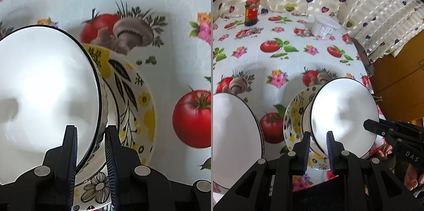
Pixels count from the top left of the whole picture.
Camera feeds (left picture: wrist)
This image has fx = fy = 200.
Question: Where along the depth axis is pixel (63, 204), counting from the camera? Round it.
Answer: 0.07 meters.

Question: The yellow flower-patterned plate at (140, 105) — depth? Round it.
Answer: 0.20 meters.

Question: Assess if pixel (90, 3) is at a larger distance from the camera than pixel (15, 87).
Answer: Yes.

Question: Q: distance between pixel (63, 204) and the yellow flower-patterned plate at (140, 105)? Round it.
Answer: 0.14 meters.

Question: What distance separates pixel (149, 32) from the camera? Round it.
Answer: 0.25 meters.

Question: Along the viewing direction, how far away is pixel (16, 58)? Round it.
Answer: 0.15 meters.

